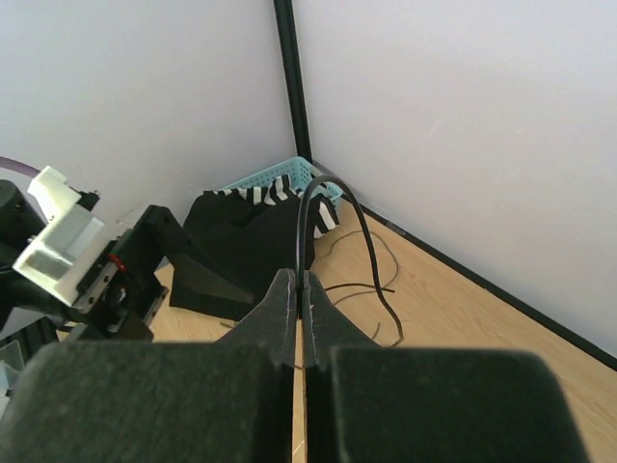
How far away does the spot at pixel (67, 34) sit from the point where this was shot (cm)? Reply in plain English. The z-distance from the camera to the spot at pixel (67, 34) is 61.9 centimeters.
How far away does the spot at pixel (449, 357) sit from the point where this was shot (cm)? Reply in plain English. The z-distance from the camera to the spot at pixel (449, 357) is 3.4 centimeters.
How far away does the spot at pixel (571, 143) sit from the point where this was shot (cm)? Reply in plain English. The z-distance from the camera to the spot at pixel (571, 143) is 49.9 centimeters.
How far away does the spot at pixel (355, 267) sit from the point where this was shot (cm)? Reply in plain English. The z-distance from the camera to the spot at pixel (355, 267) is 81.6 centimeters.
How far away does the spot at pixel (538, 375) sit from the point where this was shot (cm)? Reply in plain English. The z-distance from the camera to the spot at pixel (538, 375) is 3.3 centimeters.
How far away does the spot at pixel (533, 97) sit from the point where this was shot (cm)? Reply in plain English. The z-distance from the camera to the spot at pixel (533, 97) is 50.6 centimeters.
